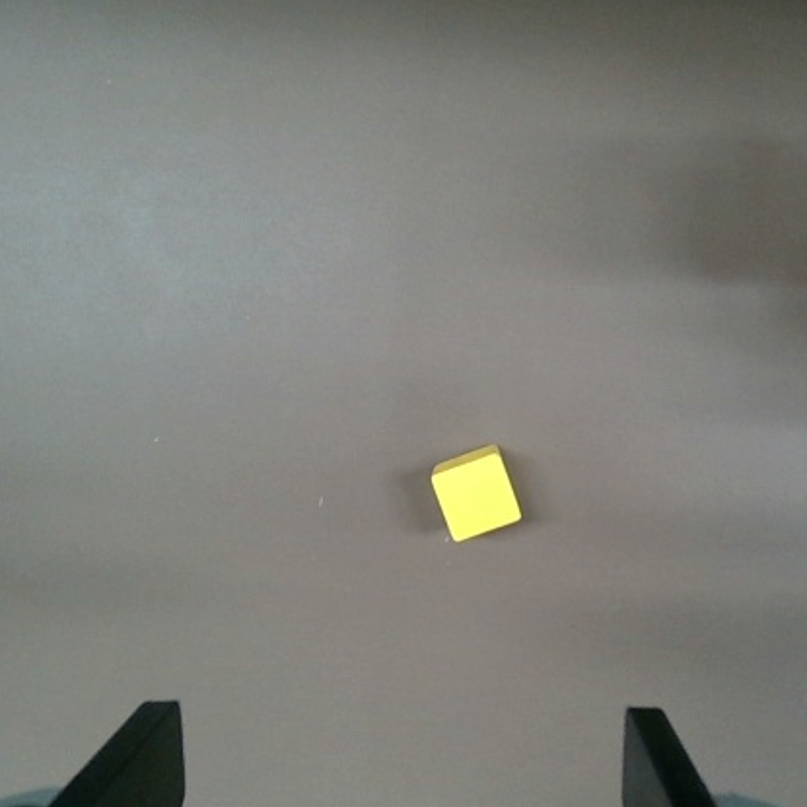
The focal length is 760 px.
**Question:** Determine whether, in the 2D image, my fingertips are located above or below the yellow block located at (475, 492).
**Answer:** below

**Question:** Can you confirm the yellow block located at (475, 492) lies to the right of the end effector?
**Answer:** yep

